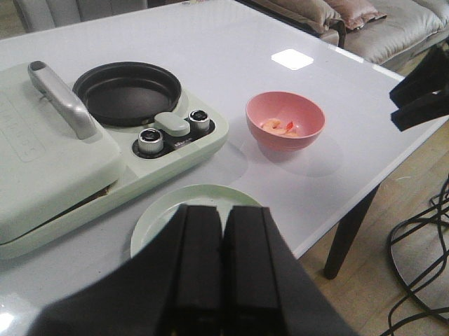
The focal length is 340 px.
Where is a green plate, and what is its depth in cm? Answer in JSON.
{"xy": [223, 197], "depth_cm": 49.0}
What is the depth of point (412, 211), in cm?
159.0
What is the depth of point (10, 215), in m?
0.34
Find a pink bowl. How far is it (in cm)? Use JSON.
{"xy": [285, 106], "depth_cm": 63.2}
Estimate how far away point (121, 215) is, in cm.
46.3
